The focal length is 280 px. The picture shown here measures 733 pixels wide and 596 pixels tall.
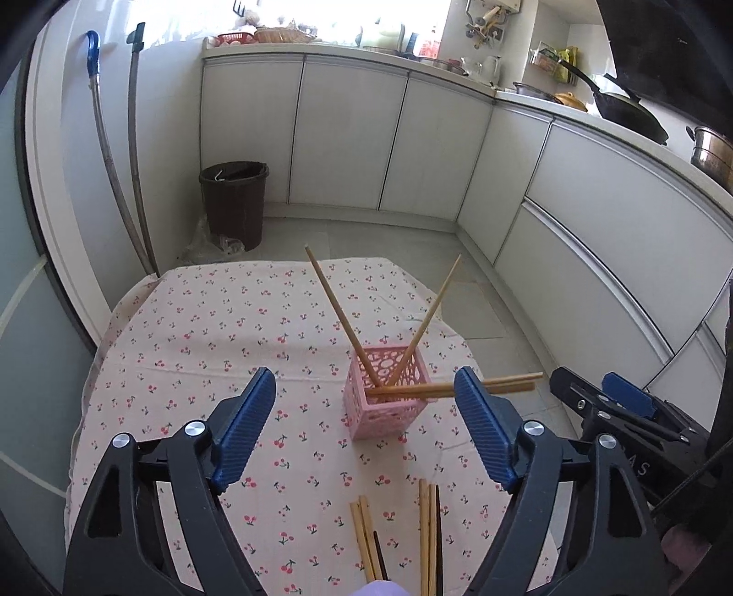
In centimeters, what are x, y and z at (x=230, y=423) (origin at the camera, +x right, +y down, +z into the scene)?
(-4.4, 4.0, 7.8)

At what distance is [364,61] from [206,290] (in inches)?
37.99

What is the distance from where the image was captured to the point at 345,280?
526 mm

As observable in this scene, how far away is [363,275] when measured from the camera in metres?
0.550

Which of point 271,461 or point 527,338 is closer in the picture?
point 271,461

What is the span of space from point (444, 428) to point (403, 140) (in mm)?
1070

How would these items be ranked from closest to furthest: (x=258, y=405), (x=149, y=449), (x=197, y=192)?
(x=149, y=449), (x=258, y=405), (x=197, y=192)

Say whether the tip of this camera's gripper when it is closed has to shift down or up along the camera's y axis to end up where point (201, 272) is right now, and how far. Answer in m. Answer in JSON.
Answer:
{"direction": "up", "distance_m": 0.088}

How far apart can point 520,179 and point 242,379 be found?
1.039 m

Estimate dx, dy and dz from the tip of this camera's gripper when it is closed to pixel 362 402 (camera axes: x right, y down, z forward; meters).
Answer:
(-0.003, 0.060, 0.117)

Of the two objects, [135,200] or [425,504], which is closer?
[425,504]

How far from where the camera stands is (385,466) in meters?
0.292

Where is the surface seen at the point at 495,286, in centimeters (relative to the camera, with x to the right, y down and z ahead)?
(53.1, -5.5, 108.3)

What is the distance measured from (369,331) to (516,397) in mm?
553

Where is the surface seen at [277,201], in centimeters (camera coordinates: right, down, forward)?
(-38.1, -42.5, 112.9)

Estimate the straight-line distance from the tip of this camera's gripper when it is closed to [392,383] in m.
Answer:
0.187

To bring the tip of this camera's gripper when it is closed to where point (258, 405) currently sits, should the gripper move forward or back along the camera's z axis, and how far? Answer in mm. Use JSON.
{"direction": "back", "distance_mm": 34}

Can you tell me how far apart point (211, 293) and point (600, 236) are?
3.002ft

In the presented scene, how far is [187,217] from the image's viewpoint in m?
0.891

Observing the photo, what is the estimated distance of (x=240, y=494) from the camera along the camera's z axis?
0.231 m

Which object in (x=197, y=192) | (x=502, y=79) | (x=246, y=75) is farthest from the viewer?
(x=502, y=79)

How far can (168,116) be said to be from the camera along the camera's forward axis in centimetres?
57.3

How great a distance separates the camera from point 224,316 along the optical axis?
0.408 metres

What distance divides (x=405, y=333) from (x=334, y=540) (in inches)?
12.71

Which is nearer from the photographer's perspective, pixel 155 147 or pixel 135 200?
pixel 135 200

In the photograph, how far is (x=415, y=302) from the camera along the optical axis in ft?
1.673

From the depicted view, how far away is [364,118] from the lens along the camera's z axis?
0.939 metres
